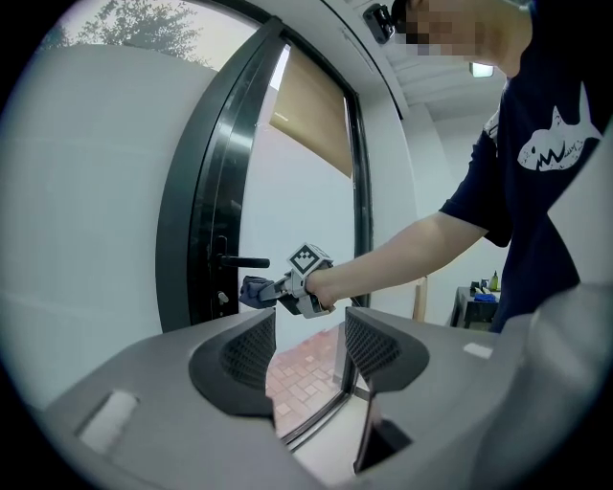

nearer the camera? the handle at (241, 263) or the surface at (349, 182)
handle at (241, 263)
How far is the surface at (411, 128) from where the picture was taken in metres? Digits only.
1.139
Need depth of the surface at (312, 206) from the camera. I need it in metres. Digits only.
0.579
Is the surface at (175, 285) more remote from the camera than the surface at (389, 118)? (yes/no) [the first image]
No.
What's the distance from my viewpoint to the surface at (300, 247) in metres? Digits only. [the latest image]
0.337
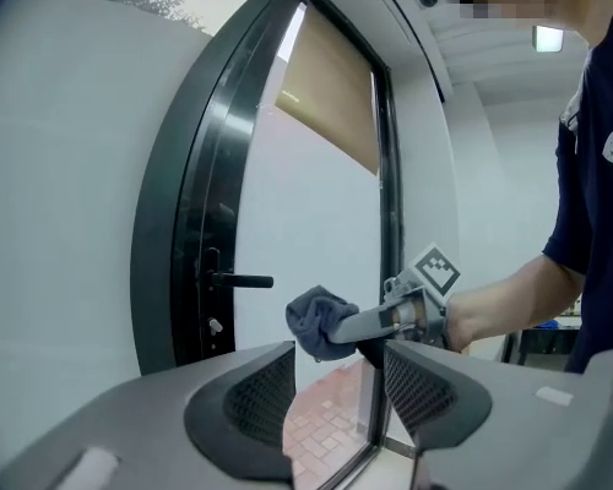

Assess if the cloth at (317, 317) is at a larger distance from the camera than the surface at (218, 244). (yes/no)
No.
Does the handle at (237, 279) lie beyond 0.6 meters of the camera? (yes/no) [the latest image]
No.
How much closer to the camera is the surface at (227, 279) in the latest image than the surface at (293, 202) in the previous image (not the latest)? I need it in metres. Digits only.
0.182
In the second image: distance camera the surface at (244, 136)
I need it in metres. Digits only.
0.403
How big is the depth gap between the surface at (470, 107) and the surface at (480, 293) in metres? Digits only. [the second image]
0.859
